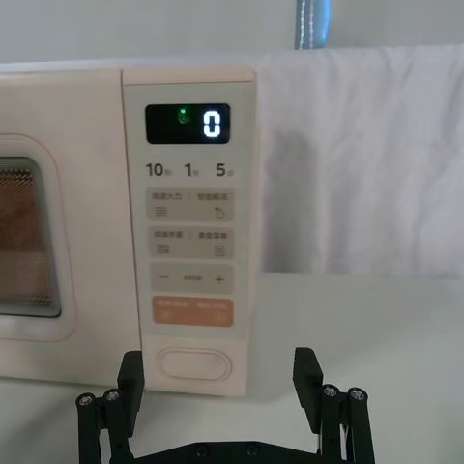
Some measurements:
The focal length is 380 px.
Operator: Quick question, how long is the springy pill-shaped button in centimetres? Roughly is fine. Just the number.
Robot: 6
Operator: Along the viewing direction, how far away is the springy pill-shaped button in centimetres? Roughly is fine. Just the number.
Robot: 29
